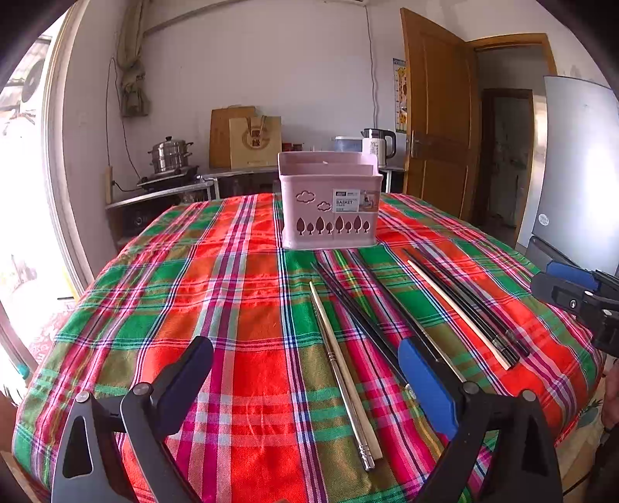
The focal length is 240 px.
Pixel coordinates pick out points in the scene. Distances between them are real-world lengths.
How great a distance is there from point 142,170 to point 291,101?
119.8 cm

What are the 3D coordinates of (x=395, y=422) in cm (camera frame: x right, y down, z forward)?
(5.9, 10.1, 12.8)

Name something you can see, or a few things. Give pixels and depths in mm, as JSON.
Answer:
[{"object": "metal chopstick", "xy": [342, 385], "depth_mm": 157}]

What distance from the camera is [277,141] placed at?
126.9 cm

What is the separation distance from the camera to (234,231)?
411 mm

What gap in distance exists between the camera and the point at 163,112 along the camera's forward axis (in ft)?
3.899

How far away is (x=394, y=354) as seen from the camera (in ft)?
0.586

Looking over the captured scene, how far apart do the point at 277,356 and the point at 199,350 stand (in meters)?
0.100

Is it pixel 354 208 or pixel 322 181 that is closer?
pixel 322 181

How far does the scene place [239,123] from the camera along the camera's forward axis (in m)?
1.147

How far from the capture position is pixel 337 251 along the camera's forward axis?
0.337m

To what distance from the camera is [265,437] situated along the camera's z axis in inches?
4.79

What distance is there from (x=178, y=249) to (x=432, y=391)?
0.388 meters

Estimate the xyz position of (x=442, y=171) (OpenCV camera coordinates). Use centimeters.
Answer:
(95.4, -70.2, 137.1)

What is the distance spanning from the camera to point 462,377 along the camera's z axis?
14.9 centimetres

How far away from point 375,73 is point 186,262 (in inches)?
76.22

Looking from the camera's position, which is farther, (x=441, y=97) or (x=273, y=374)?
(x=441, y=97)

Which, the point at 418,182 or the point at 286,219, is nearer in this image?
the point at 286,219
